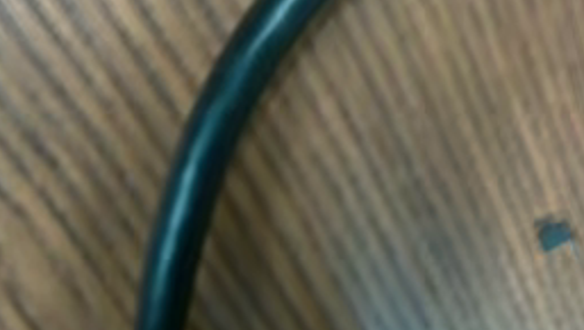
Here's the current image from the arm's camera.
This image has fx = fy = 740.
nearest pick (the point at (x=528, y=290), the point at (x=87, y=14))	The point at (x=87, y=14).
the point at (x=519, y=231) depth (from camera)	9.6 centimeters.
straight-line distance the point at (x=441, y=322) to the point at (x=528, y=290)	1.3 centimeters.
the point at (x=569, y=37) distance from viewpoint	9.0 centimeters.
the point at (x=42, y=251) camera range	8.2 centimeters.
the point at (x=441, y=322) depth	9.7 centimeters.
